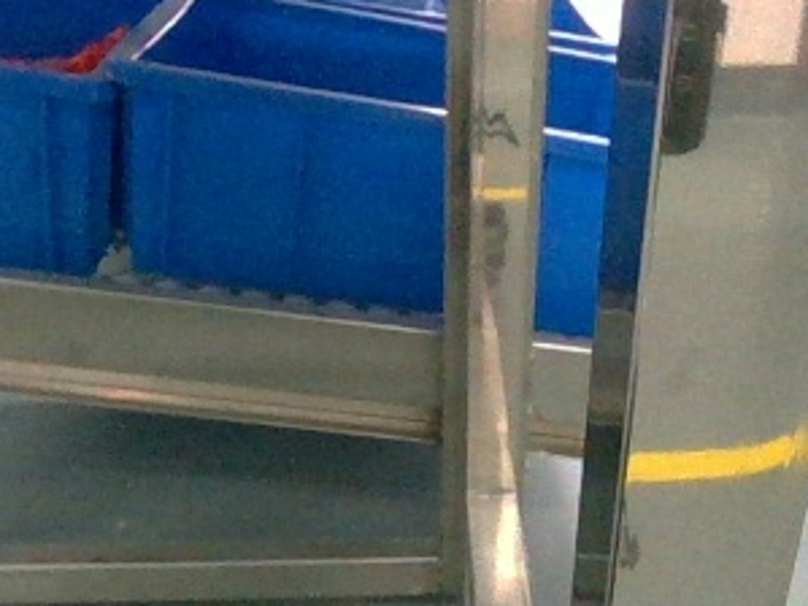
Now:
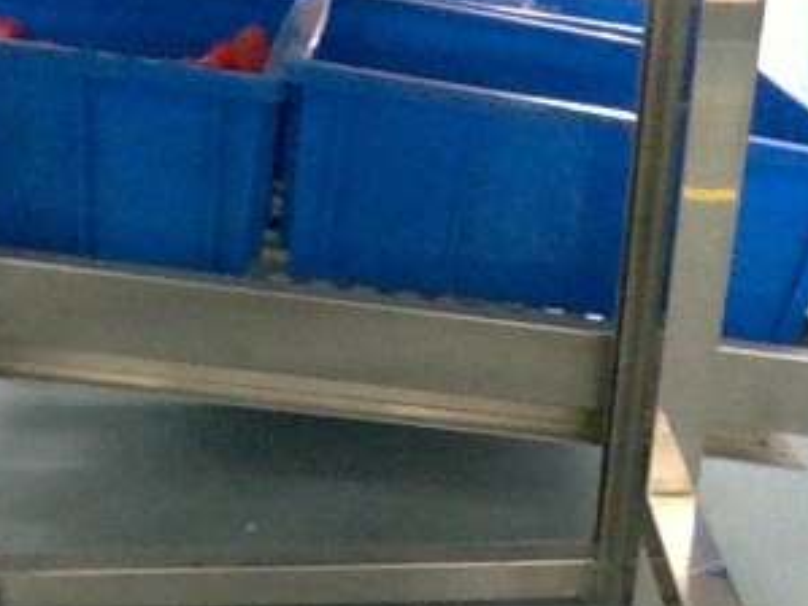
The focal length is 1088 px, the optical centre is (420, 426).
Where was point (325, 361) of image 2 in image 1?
[165, 359]
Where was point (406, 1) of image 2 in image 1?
[280, 1]
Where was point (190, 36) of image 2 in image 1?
[58, 36]
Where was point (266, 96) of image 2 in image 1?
[94, 96]
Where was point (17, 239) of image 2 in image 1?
out of view
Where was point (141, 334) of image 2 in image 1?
out of view
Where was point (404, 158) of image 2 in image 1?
[236, 157]
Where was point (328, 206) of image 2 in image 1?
[165, 206]
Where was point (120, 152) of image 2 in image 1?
out of view
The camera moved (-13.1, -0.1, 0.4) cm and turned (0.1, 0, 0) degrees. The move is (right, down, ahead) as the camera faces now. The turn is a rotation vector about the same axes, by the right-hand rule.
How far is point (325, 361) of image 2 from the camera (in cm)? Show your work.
Match in image 1: (165, 359)
Lens distortion: small
Corrected for the turn = (165, 359) rotated by (-0.1, 0, 0) degrees = (165, 361)
Disparity in x = 165 - 325 = -160 px
Pixels from centre = 165 - 420 = -255 px
Depth = (focal length * move right - pixels from centre * move ahead) / disparity = (1088 * (-13.1) - (-255) * 0.4) / (-160) = (-14252.8 - (-102)) / (-160) = -14150.8 / (-160) = 88.4 cm
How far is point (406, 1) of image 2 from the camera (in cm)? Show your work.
Match in image 1: (280, 1)
Lens distortion: small
Corrected for the turn = (280, 1) rotated by (-0.1, 0, 0) degrees = (280, 3)
Disparity in x = 280 - 406 = -126 px
Pixels from centre = 280 - 420 = -140 px
Depth = (focal length * move right - pixels from centre * move ahead) / disparity = (1088 * (-13.1) - (-140) * 0.4) / (-126) = (-14252.8 - (-56)) / (-126) = -14196.8 / (-126) = 112.7 cm
